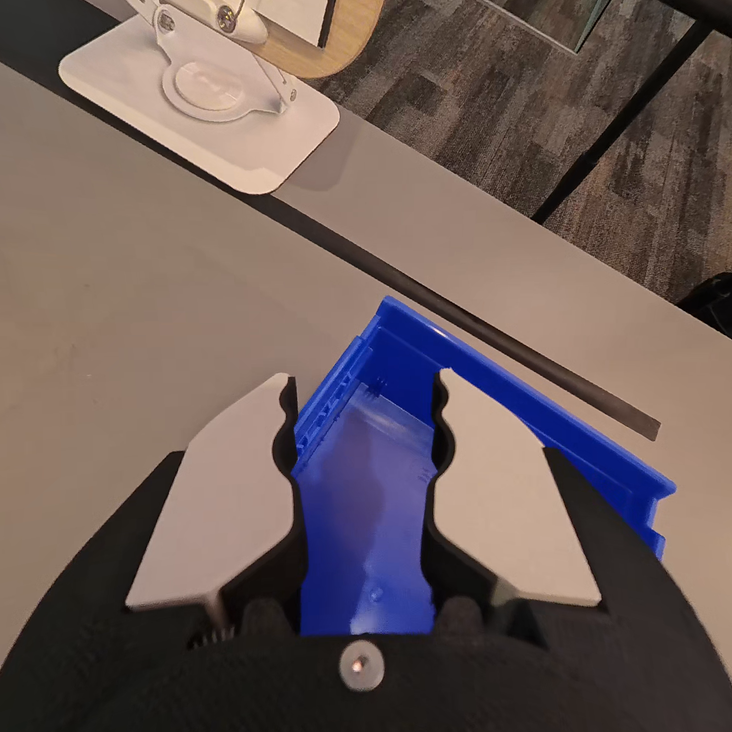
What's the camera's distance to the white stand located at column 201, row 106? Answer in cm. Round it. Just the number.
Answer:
39
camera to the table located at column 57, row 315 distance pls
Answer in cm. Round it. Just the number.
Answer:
29
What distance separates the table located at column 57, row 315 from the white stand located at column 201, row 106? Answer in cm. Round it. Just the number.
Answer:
24
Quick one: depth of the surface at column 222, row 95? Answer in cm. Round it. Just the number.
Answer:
40
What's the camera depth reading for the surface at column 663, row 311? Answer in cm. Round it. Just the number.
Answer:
44
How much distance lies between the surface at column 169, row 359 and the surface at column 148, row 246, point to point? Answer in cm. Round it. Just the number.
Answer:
10
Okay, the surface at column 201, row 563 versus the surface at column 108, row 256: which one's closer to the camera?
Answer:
surface at column 201, row 563
